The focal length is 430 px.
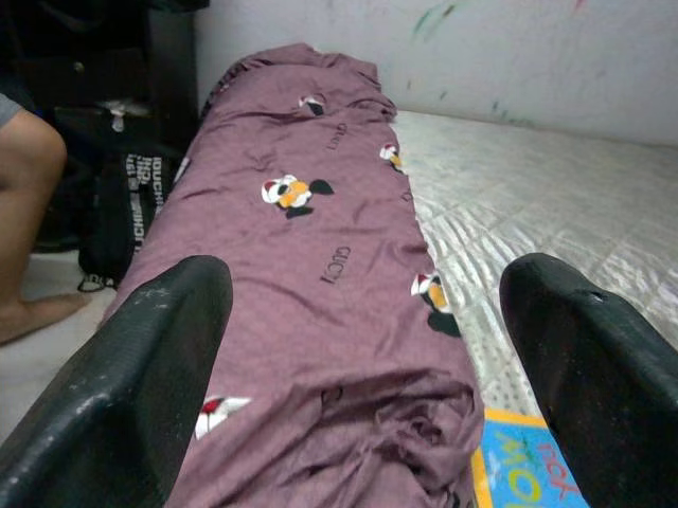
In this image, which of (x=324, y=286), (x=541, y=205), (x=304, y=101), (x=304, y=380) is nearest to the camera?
(x=304, y=380)

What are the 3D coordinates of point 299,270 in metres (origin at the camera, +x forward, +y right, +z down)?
(0.605, -0.060, 0.025)

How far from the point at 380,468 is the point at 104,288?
940 millimetres

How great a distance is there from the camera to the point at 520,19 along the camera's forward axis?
1262 millimetres

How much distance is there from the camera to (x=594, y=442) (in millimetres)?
68

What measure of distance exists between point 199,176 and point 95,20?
408 mm

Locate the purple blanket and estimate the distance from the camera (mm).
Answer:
(297, 275), 595 mm

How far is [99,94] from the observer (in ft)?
3.195

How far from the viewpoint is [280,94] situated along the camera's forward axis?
1.086m

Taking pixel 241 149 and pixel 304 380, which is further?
pixel 241 149

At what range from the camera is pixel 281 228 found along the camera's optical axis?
27.43 inches

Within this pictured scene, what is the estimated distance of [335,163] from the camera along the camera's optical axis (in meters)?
0.903

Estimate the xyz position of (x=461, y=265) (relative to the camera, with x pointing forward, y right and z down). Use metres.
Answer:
(0.705, 0.196, 0.020)

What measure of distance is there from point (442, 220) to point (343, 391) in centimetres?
50.7

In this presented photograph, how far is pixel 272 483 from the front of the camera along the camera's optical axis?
34.5cm

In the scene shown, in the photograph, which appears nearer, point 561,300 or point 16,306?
point 561,300

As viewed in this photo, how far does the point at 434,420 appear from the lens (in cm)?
36.7
